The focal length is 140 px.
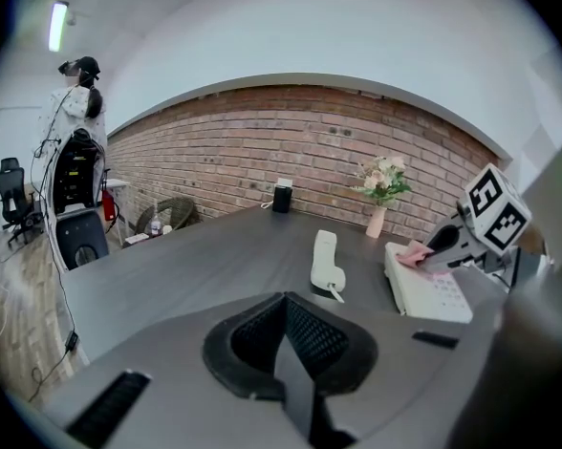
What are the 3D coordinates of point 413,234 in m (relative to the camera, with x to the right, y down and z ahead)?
(0.706, 0.060, 0.608)

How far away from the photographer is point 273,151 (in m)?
0.725

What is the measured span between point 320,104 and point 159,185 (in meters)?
1.460

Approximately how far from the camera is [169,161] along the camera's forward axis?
980 millimetres

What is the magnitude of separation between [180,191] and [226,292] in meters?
1.159

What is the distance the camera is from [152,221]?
32.73 inches

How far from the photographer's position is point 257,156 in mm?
758

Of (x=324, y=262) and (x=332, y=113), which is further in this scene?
(x=332, y=113)

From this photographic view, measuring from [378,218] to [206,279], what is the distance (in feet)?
2.016

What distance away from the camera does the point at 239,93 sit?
68.3cm

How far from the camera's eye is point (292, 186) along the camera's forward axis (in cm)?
74.4

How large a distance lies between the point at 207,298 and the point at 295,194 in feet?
2.167

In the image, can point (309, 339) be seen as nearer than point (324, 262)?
Yes

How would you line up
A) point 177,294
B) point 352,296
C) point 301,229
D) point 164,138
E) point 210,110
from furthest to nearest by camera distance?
1. point 164,138
2. point 210,110
3. point 301,229
4. point 352,296
5. point 177,294

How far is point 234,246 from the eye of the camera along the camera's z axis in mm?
310

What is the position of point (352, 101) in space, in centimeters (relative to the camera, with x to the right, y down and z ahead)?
(35.8, -61.4, 53.9)

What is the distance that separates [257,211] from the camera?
0.618 m

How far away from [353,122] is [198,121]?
1011 mm

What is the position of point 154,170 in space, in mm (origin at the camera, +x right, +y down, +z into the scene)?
(-1224, -512, 1072)

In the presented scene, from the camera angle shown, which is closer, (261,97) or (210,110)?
(261,97)

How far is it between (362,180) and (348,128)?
26.8 centimetres

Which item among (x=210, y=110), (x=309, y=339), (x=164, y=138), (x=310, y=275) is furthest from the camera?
(x=164, y=138)

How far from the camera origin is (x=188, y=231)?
12.87 inches
